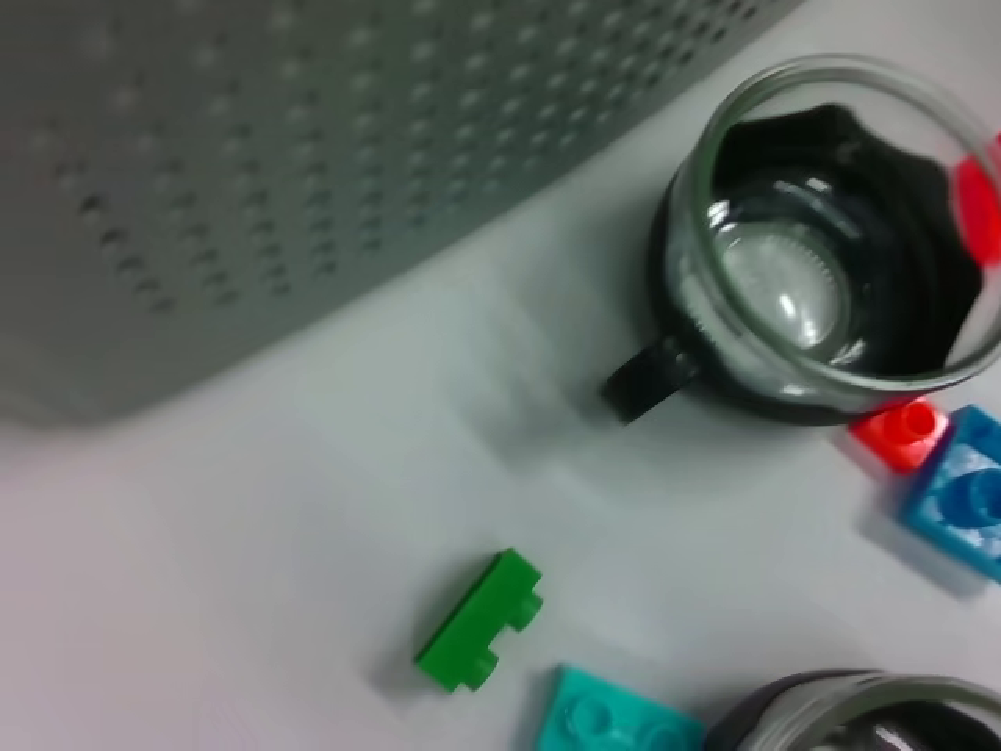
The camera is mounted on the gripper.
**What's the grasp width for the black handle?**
about 11 millimeters

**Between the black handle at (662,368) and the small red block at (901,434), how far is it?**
about 72 millimeters

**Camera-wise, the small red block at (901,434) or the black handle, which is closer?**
the black handle

